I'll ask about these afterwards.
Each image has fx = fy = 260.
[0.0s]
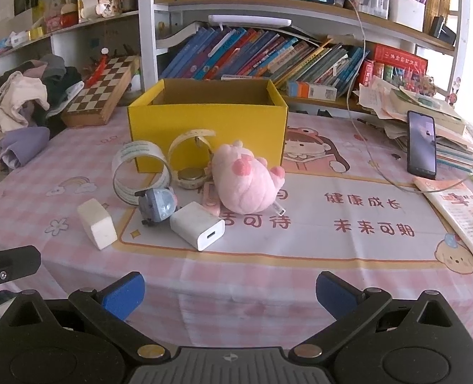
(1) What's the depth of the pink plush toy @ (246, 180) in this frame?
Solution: roughly 311 mm
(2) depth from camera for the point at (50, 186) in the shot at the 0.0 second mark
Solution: roughly 400 mm
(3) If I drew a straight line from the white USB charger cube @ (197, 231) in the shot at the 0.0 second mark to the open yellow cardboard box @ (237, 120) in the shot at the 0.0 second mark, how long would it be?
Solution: roughly 179 mm
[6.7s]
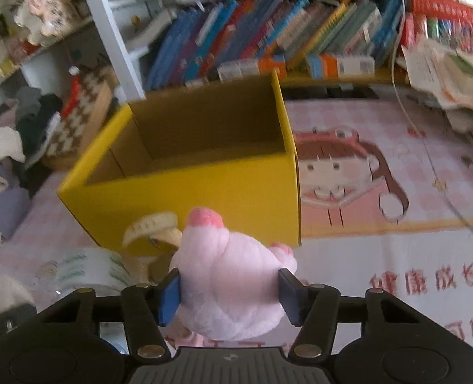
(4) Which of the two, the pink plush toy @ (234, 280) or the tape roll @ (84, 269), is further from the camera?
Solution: the tape roll
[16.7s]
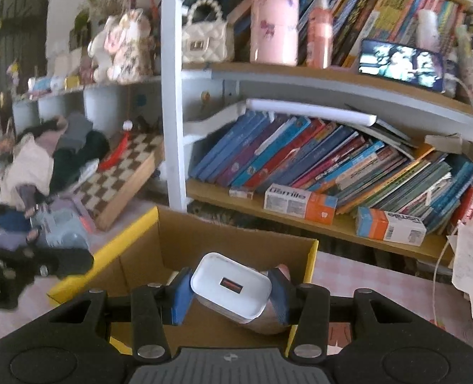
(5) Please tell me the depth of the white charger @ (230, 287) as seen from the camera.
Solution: roughly 129 mm
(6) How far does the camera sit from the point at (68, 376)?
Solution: roughly 38 mm
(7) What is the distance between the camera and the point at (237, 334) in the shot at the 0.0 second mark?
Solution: roughly 287 mm
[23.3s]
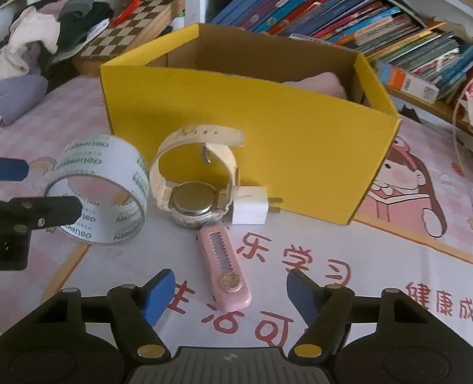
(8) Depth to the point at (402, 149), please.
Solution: roughly 355 mm
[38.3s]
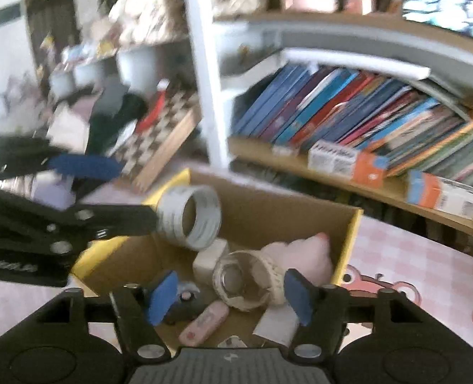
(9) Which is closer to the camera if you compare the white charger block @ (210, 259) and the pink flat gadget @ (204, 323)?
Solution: the pink flat gadget
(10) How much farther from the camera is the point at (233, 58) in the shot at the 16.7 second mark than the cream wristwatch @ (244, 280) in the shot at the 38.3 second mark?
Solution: 163 mm
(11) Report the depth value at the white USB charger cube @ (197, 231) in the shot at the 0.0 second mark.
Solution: roughly 290 mm
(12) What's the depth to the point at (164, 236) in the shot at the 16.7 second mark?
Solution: roughly 400 mm
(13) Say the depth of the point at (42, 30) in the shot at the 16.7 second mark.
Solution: roughly 1063 mm
